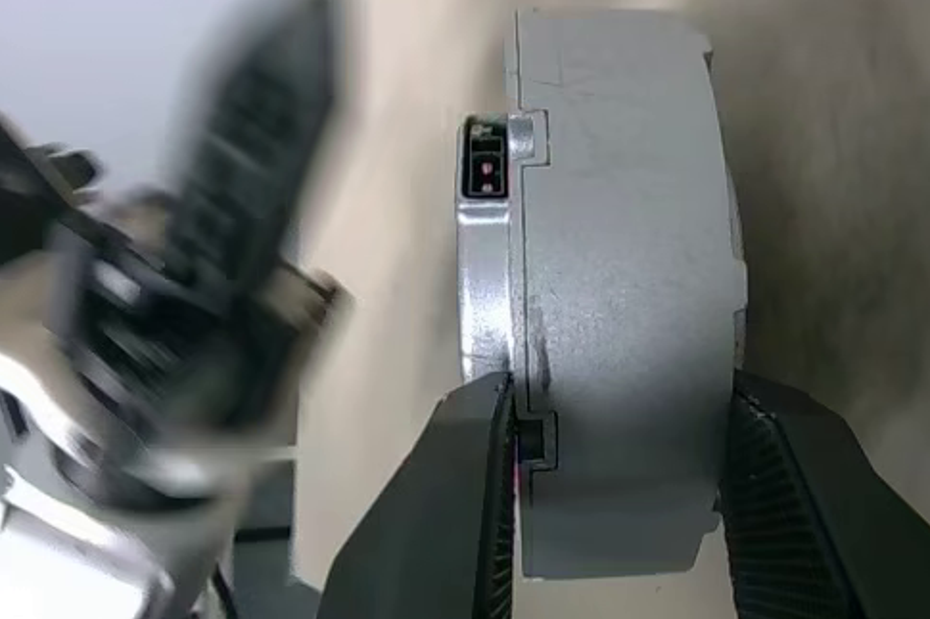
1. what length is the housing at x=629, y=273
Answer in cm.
Best guess, 8.1cm.
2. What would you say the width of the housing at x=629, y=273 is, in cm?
Probably around 3.6cm.
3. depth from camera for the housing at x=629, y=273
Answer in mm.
88mm.
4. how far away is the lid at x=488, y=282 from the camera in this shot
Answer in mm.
Depth: 97mm.
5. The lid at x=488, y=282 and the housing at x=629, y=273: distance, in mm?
About 19mm, straight-line.
